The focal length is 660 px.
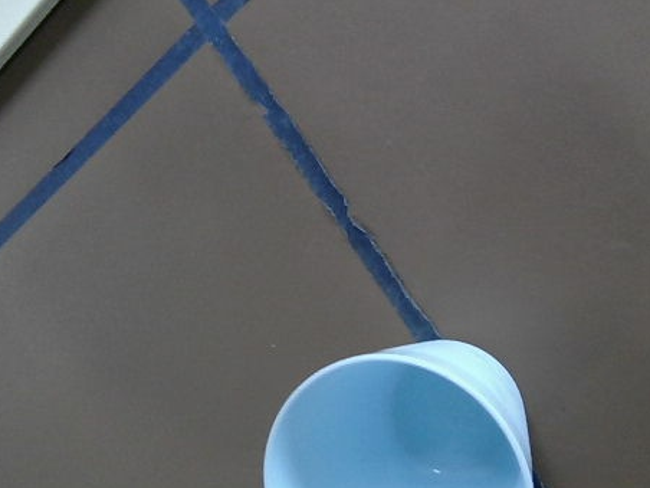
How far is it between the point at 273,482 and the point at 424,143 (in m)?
0.136

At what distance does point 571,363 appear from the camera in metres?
0.236

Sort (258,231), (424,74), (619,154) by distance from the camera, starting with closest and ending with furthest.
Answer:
1. (619,154)
2. (424,74)
3. (258,231)

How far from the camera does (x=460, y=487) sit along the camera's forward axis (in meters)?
0.235

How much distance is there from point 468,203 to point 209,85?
122 millimetres

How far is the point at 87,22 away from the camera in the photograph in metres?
0.311

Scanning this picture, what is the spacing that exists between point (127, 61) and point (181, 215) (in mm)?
73

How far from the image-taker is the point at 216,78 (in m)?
0.288

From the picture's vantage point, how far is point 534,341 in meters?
0.241

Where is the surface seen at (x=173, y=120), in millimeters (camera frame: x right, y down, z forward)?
(-66, -54, 296)

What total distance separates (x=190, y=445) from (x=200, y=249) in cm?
8.8

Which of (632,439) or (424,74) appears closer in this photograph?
(632,439)

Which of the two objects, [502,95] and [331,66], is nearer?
[502,95]

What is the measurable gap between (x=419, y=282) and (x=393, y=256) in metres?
0.014

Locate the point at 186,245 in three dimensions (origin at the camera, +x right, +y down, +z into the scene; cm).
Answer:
(-6.1, 0.1, 29.6)

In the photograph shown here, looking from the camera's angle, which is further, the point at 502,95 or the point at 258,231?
the point at 258,231

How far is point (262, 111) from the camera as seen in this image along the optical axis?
280mm

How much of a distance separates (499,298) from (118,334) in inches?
6.87

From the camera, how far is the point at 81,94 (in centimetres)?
31.4

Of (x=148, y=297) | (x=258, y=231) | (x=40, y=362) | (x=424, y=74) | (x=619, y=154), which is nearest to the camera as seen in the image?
(x=619, y=154)

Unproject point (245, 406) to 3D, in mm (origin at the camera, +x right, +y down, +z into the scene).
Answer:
(-35, 70, 288)

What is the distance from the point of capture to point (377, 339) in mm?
264

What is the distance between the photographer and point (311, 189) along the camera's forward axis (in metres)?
0.273
